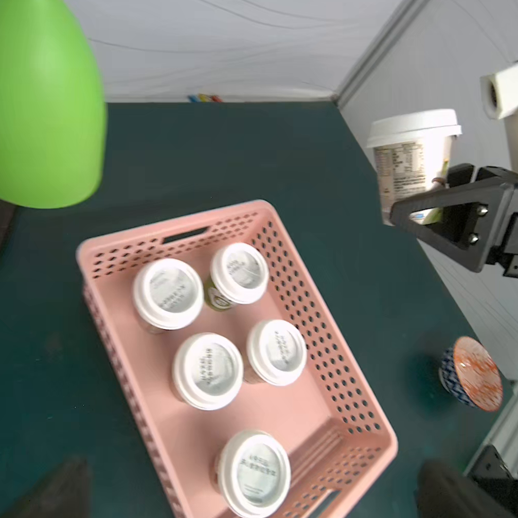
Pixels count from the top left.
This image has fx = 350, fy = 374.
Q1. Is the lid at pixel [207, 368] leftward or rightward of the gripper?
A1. left

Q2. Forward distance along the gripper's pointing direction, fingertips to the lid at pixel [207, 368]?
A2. 21.5 centimetres

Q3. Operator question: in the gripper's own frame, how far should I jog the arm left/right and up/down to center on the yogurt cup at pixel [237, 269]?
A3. 2.0 centimetres to the left; 8.2 centimetres down

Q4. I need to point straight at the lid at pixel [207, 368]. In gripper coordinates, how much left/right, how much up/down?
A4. 4.9 centimetres to the left; 14.1 centimetres down

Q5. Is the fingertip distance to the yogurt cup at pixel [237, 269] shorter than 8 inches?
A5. no

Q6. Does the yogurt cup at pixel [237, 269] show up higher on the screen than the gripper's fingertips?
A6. yes

